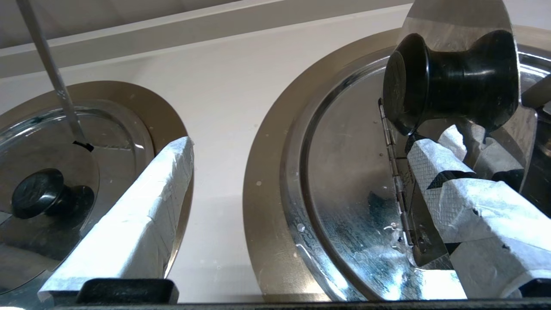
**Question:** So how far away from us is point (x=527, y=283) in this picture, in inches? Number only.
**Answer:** 2.4

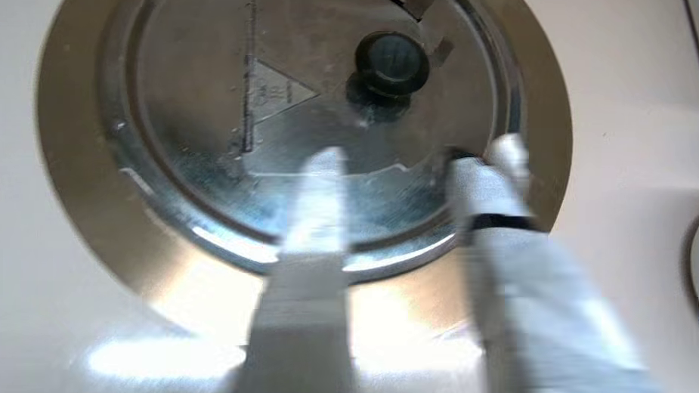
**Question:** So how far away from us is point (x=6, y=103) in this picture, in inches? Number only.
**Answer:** 10.2

